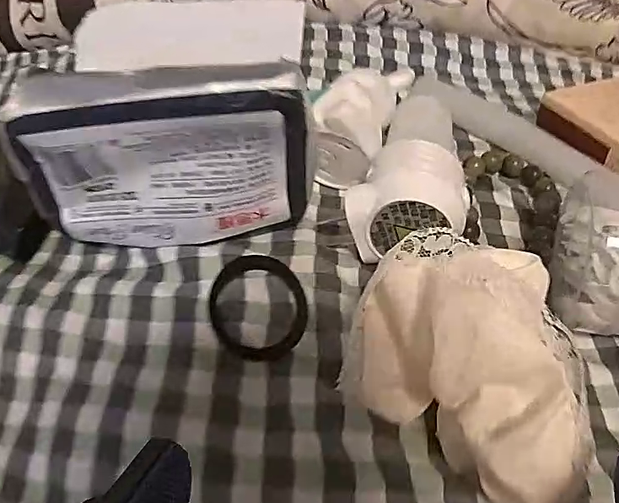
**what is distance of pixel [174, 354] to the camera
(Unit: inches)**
7.0 inches.

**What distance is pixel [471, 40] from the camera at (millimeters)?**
333 millimeters.

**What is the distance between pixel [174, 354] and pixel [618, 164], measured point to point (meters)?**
0.222 meters.

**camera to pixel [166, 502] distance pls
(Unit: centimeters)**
9.3 centimeters.

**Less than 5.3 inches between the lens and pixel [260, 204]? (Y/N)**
N.

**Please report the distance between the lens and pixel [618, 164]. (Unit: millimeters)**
225 millimeters.

